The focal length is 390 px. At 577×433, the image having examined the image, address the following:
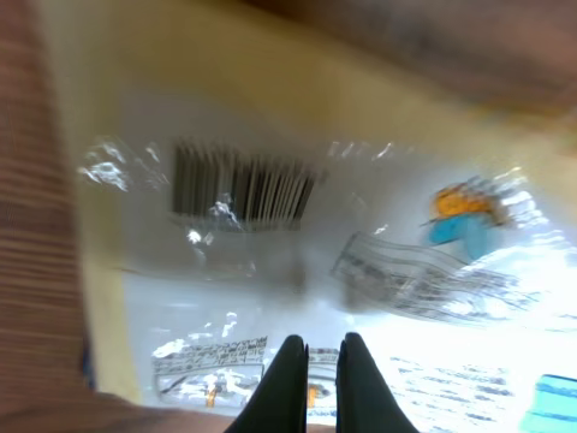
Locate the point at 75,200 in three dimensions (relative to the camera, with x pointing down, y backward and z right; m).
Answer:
(-0.005, -0.119, -0.063)

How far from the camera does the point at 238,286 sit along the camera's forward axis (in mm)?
133

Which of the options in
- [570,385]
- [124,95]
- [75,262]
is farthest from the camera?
[570,385]

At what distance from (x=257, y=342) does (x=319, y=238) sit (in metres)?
0.05

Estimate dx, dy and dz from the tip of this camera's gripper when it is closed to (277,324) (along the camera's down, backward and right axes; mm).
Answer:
(4, -43, -10)

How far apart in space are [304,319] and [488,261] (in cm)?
6.5

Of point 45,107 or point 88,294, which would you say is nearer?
point 45,107

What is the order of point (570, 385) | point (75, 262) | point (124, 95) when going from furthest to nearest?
point (570, 385) → point (75, 262) → point (124, 95)

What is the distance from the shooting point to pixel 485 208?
0.382 ft

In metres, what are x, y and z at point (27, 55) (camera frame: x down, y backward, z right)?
(-0.039, -0.100, -0.064)

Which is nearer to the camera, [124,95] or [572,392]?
[124,95]

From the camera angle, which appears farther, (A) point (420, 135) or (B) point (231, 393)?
(B) point (231, 393)

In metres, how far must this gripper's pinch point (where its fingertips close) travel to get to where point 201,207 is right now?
0.06

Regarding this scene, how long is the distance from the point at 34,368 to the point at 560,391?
20.9 cm

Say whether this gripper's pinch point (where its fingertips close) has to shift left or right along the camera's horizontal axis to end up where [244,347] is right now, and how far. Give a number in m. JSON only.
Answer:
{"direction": "left", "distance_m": 0.022}

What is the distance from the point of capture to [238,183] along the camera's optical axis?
11.6 cm

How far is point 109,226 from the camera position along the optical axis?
0.405 feet

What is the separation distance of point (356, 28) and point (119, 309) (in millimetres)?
118

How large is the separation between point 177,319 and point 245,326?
2.4 centimetres

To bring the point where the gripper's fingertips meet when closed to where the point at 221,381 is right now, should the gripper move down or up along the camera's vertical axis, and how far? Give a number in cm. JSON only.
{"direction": "down", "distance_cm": 3.0}

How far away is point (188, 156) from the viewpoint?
113 mm

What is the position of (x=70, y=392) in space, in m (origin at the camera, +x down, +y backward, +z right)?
(0.070, -0.160, -0.086)

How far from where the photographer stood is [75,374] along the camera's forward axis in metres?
0.15

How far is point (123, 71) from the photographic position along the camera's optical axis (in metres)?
0.10

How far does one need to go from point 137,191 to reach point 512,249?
0.390 ft

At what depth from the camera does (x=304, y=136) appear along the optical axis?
109mm

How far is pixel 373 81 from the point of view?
100 mm
